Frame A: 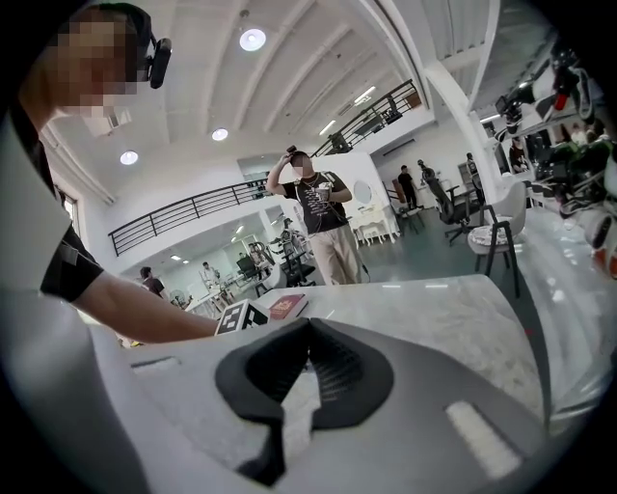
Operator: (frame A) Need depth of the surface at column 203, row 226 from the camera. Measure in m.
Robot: 4.35 meters
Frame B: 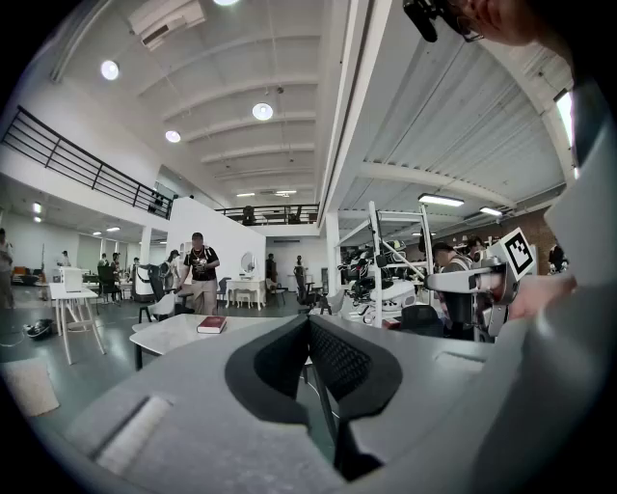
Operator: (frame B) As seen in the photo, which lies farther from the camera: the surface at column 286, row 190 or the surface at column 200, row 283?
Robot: the surface at column 286, row 190
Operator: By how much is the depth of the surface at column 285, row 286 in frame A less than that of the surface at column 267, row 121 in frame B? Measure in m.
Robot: 2.89 meters
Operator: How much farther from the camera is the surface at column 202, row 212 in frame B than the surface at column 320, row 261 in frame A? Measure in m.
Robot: 3.07 meters
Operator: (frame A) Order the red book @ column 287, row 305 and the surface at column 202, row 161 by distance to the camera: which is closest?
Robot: the red book @ column 287, row 305
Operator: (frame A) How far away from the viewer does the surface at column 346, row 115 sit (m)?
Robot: 6.23 meters
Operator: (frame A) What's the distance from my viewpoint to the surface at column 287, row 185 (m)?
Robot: 1.39 meters
